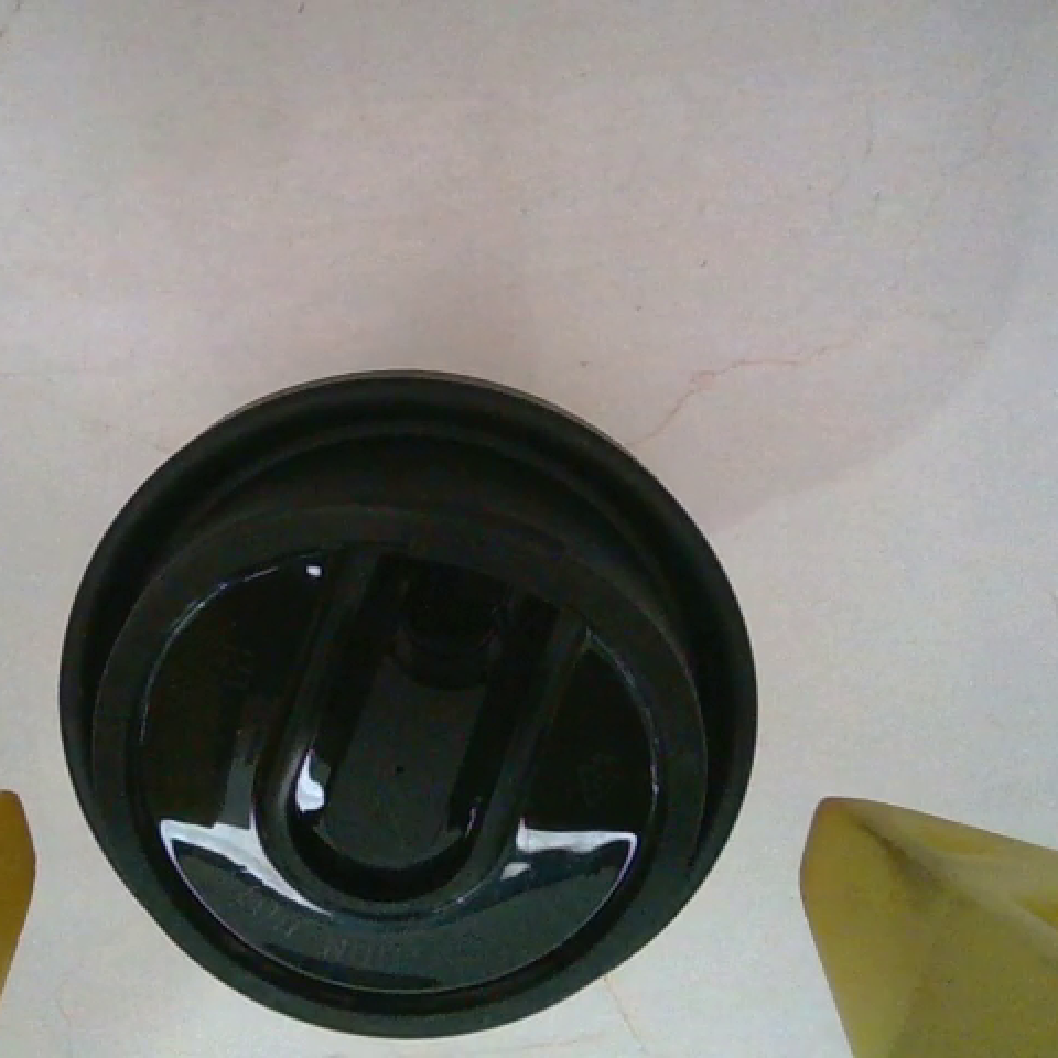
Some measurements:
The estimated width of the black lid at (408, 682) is 8.3 centimetres.
